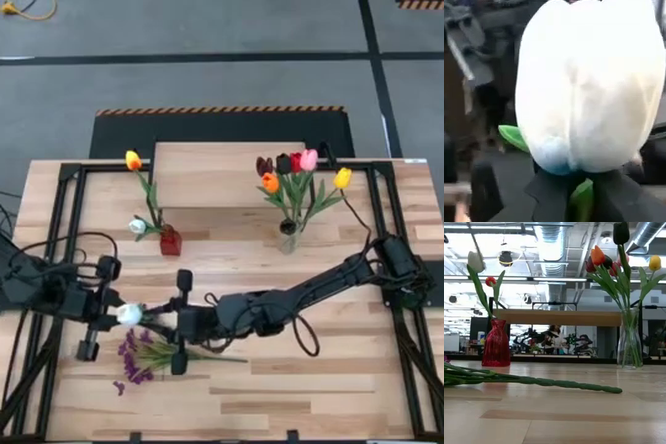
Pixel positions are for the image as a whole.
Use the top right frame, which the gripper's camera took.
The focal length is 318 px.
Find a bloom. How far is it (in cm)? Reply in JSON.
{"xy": [592, 78], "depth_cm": 8.0}
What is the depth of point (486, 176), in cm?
15.1
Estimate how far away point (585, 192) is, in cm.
8.6
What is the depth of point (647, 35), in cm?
8.7
